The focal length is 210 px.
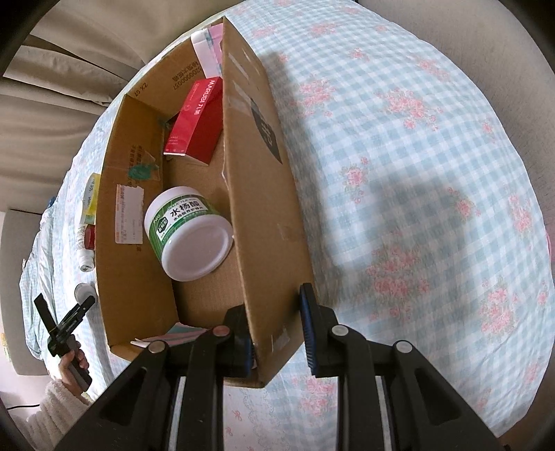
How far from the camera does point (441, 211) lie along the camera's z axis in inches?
5.16

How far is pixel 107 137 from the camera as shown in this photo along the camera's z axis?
0.457 meters

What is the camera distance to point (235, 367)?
0.197 ft

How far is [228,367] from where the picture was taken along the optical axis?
0.060 m
